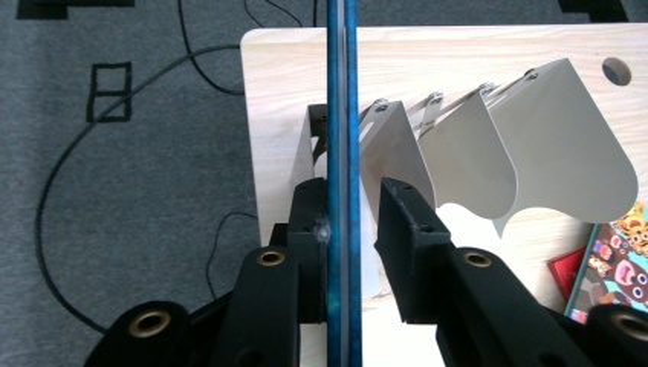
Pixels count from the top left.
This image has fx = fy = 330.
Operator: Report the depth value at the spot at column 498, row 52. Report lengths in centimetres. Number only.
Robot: 47.1
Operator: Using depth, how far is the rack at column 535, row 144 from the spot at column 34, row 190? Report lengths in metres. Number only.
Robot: 1.174
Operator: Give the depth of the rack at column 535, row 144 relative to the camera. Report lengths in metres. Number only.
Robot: 0.310
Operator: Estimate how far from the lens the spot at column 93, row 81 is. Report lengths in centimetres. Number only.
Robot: 101.8
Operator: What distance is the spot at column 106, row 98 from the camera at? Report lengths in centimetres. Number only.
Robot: 101.1
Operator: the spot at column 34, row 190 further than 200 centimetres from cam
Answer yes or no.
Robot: no
